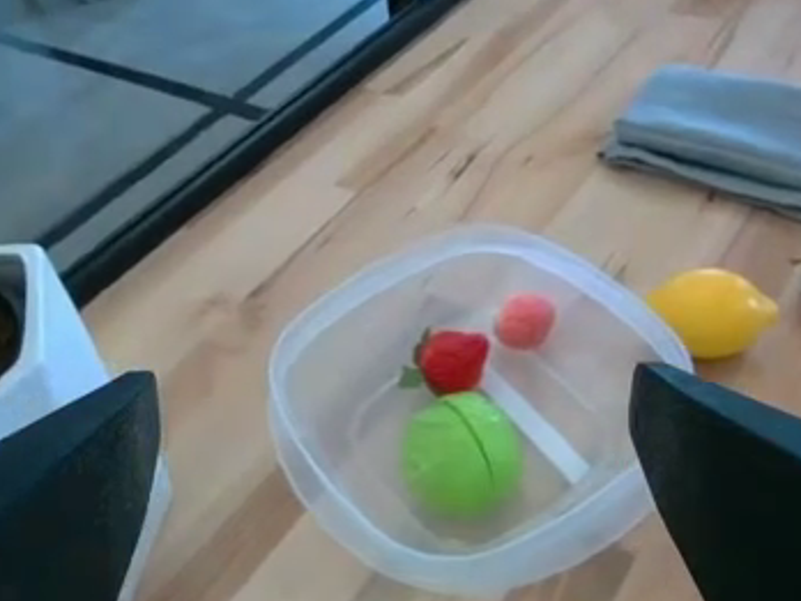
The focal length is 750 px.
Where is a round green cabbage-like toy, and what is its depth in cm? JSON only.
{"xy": [461, 443], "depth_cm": 31.0}
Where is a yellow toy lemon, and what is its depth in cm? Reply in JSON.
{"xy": [712, 305], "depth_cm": 34.9}
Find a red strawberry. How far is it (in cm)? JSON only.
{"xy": [449, 353], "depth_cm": 36.5}
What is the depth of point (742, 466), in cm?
8.1
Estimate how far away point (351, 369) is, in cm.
40.5
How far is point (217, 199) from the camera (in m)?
0.562
